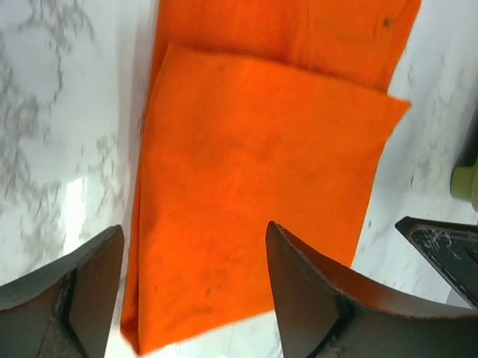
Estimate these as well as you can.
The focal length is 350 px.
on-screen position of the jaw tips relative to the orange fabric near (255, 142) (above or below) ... Below
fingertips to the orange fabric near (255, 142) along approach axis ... 3.4 inches
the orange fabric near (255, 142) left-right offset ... Right 1.5 inches
